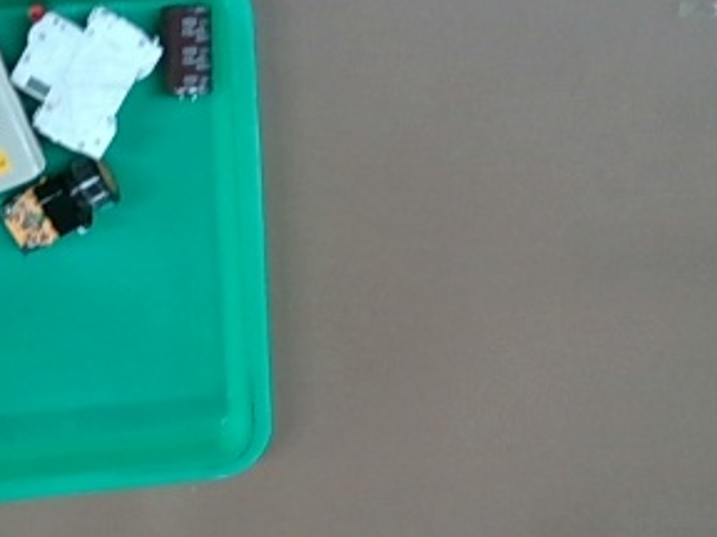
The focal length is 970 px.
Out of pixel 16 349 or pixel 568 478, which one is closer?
pixel 16 349

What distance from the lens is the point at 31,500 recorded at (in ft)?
2.105

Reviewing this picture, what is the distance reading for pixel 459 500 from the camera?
0.726 meters

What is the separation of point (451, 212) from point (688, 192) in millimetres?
165

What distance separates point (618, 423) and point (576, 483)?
5.5 cm

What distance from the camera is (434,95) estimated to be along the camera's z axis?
616 mm

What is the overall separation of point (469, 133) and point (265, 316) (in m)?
0.176

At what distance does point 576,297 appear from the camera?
69.1cm

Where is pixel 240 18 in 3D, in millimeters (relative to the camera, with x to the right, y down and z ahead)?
(-68, -143, 545)

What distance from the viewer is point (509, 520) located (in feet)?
2.438

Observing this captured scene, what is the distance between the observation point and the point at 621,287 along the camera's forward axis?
2.285ft

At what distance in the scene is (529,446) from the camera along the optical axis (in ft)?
2.376

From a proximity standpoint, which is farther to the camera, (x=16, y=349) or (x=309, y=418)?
(x=309, y=418)

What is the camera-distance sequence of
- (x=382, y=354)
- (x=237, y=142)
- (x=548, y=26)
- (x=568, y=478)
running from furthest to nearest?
(x=568, y=478)
(x=382, y=354)
(x=548, y=26)
(x=237, y=142)

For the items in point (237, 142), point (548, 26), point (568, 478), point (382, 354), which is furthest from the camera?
point (568, 478)

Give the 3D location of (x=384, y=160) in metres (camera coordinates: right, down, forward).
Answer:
(0.015, -0.069, 0.622)

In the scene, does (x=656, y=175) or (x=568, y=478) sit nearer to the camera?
(x=656, y=175)

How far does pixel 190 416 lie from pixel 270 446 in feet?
0.205

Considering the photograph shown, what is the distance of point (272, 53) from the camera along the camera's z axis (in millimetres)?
581

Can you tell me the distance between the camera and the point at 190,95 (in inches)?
21.76

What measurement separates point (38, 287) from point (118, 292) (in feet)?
0.166

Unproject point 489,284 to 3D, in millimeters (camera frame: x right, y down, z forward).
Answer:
(86, 11, 671)

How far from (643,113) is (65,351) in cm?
40.7
